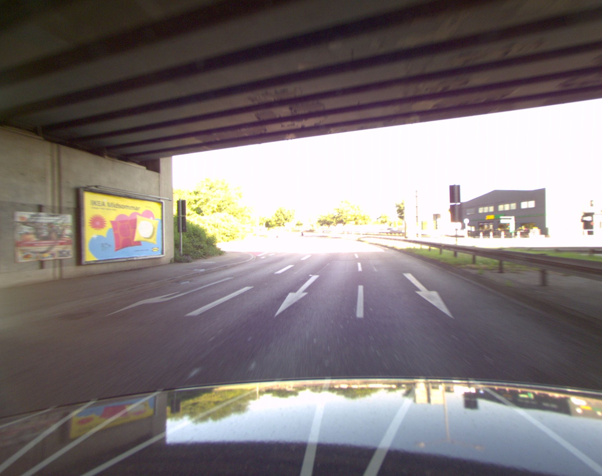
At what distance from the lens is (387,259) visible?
15559 millimetres

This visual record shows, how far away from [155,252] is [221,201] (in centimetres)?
5032

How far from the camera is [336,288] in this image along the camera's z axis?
822 cm

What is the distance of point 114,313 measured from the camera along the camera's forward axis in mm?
6964

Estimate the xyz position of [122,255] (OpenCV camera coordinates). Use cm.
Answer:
(-714, 69, 1219)

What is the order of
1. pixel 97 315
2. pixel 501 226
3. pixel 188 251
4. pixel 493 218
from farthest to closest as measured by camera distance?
pixel 501 226 > pixel 493 218 > pixel 188 251 > pixel 97 315

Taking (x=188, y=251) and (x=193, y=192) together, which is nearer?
(x=188, y=251)

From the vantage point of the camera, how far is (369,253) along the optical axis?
66.7ft

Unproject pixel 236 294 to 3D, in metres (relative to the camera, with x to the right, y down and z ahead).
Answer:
(-1.79, 1.63, 8.31)

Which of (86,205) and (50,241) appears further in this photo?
(86,205)

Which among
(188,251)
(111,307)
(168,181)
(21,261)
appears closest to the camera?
(111,307)

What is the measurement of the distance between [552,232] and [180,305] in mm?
48977

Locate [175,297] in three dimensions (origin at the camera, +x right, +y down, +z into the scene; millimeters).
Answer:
(-3501, 1690, 8431)

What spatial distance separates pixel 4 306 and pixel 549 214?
52584mm

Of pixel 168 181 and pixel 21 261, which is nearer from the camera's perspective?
pixel 21 261

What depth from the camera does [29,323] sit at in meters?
6.20

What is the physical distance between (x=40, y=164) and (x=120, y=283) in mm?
4387

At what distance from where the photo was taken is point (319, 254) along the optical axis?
71.1ft

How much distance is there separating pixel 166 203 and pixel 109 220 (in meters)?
2.82

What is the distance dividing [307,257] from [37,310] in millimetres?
13776

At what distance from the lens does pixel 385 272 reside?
35.8 ft

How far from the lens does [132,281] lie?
412 inches

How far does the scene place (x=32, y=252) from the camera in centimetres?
937
